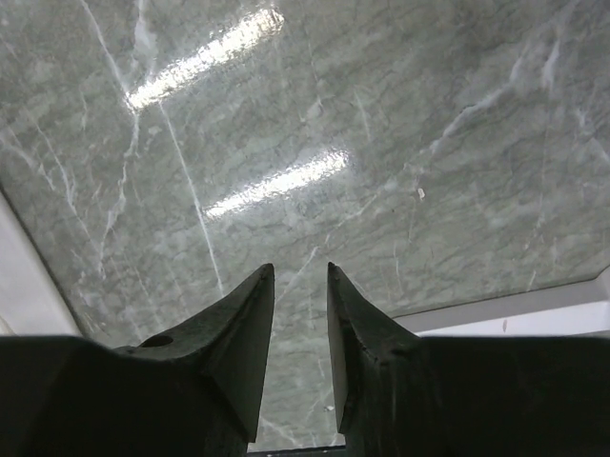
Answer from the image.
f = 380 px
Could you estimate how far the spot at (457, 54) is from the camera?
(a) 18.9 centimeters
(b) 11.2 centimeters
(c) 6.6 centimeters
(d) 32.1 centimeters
a
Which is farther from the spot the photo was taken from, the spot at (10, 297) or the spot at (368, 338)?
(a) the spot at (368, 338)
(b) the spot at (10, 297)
b
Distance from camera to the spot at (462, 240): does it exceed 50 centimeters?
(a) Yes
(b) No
b
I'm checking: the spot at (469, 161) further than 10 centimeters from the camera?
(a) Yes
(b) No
a
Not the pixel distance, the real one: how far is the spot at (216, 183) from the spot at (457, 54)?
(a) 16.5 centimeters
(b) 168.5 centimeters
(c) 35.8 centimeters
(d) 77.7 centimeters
a
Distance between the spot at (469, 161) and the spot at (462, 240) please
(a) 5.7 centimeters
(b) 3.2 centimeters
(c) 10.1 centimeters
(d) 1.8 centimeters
a
